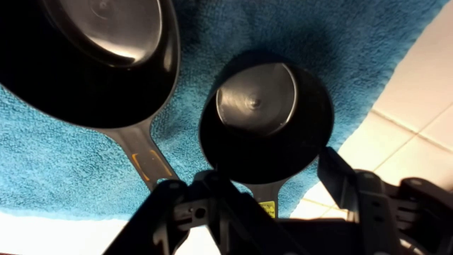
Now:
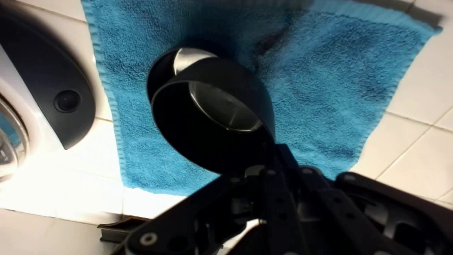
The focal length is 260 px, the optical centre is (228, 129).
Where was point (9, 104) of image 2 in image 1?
out of view
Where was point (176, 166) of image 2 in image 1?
[54, 171]
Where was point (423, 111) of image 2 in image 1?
[412, 113]
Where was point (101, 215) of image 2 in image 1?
out of view
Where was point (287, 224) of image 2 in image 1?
on the gripper
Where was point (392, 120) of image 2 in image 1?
[374, 122]
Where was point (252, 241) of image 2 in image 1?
on the gripper
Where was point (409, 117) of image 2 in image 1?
[394, 119]
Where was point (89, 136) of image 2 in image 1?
out of view
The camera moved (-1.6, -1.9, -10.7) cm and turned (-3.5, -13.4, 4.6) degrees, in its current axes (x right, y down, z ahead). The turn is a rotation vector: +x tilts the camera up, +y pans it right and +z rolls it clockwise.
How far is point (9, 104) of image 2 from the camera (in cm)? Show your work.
Match in image 1: out of view, so can't triangulate
Depth ≈ 23.2 cm
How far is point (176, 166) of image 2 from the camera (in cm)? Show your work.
Match in image 1: (54, 171)
Lens distortion: small
Without the rotation = (54, 171) rotated by (3.5, 13.4, -4.6) degrees = (135, 161)
Disparity in x = 135 - 176 = -41 px
Pixels from centre = 135 - 228 = -93 px
Depth = (focal length · move right - pixels from centre · move ahead) / disparity = (260 · (-1.6) - (-93) · (-10.7)) / (-41) = (-416 - 995.1) / (-41) = -1411.1 / (-41) = 34.4 cm
